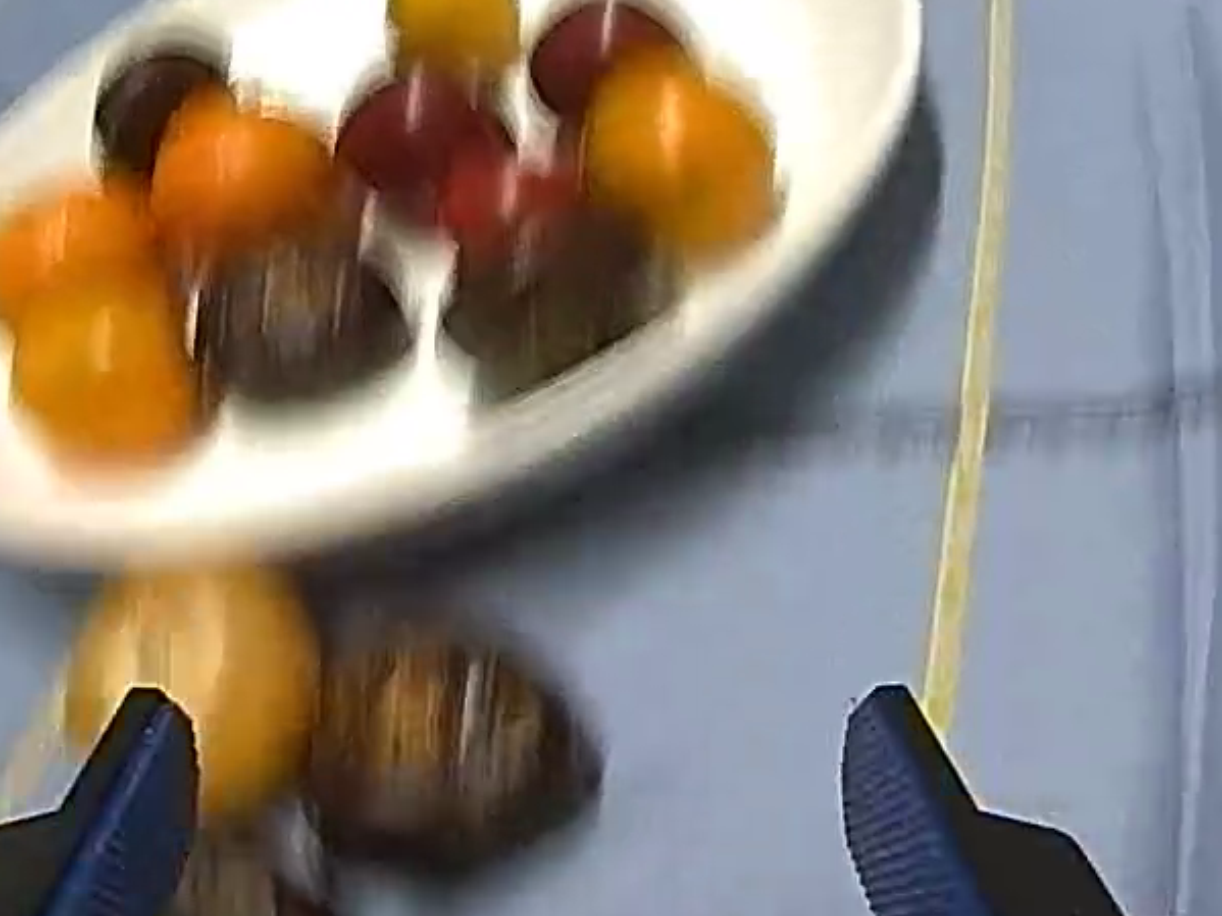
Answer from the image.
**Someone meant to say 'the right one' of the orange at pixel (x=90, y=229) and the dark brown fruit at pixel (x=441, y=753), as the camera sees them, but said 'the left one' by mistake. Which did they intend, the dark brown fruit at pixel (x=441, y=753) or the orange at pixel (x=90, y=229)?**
the dark brown fruit

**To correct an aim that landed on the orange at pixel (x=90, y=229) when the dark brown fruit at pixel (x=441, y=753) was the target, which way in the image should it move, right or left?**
right

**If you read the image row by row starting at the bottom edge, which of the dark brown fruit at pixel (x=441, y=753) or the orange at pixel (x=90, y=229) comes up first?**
the dark brown fruit

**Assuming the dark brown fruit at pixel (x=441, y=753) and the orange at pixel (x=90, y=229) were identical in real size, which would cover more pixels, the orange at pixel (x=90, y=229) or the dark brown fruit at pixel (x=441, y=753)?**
the dark brown fruit

